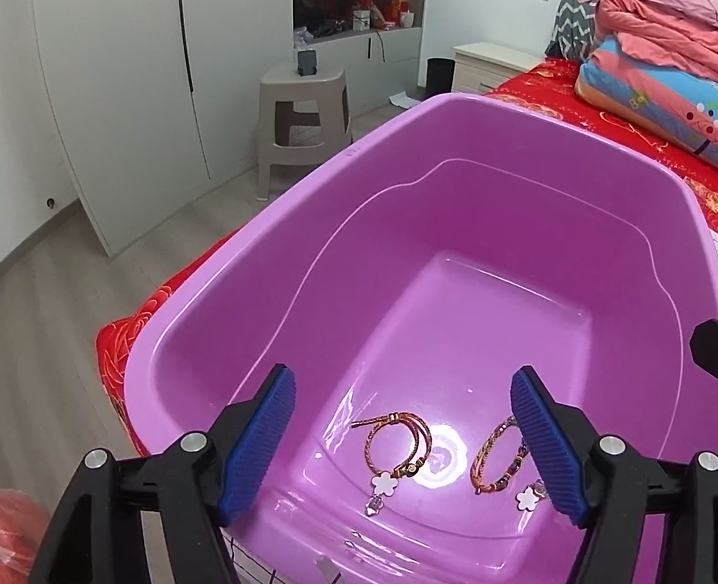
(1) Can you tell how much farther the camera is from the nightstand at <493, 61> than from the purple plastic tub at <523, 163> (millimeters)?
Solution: around 1082 mm
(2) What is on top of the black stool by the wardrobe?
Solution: The stool is beige-grey, not black; a small dark object is on it.
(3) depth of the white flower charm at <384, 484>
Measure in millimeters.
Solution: around 256 mm
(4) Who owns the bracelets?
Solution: The photo doesn't show who the bracelets belong to, so I can't tell.
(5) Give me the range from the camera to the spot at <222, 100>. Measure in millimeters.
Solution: around 1221 mm
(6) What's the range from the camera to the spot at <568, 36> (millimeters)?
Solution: around 1199 mm
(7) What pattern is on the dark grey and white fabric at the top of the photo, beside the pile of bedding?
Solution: Zigzag chevron stripes
